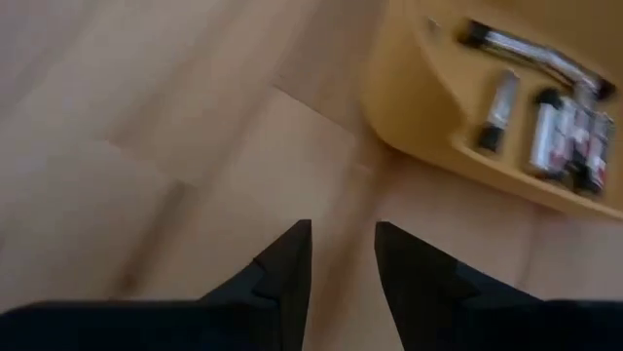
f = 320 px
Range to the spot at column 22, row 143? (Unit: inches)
4.1

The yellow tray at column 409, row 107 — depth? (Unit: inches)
3.9

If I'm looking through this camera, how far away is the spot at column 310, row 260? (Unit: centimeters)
9.3

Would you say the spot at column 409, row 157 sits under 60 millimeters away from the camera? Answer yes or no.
no

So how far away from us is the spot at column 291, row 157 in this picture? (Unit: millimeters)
126

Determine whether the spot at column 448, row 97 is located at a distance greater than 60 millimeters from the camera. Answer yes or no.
yes

